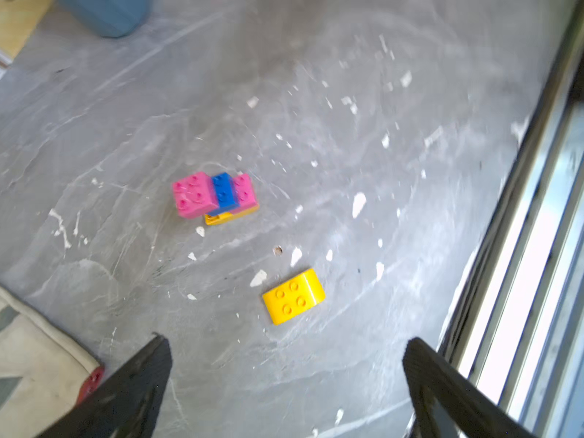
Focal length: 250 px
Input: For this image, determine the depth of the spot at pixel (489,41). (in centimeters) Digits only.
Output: 29.9
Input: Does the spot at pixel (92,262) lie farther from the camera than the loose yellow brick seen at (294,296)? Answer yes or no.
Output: Yes
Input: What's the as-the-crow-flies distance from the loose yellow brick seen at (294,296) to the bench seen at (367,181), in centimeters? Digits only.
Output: 14.6
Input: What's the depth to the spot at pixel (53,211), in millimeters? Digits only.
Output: 320
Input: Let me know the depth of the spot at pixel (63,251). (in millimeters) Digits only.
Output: 309
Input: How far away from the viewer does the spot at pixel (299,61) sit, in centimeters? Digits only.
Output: 32.0
